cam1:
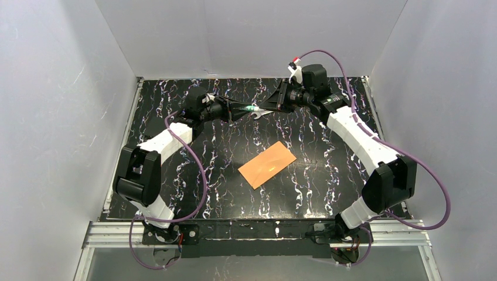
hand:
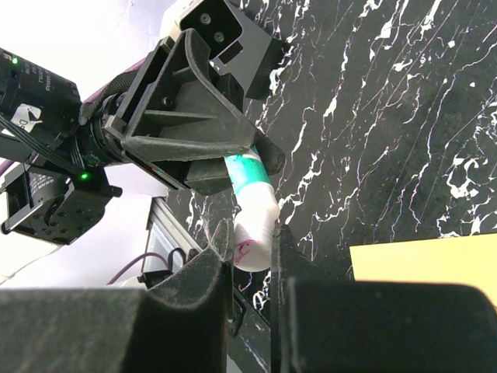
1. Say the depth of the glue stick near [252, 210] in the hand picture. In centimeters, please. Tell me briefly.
About 15 cm.
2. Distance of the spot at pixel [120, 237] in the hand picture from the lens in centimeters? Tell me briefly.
Maybe 86 cm.
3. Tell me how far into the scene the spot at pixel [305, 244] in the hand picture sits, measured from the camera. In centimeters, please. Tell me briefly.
Close to 47 cm.
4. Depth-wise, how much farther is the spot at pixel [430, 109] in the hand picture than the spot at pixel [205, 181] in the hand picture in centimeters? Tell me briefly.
11 cm farther.
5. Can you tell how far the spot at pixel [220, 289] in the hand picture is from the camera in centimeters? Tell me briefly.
Roughly 8 cm.
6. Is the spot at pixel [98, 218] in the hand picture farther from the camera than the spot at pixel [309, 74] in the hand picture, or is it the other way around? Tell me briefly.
That would be the spot at pixel [309, 74] in the hand picture.
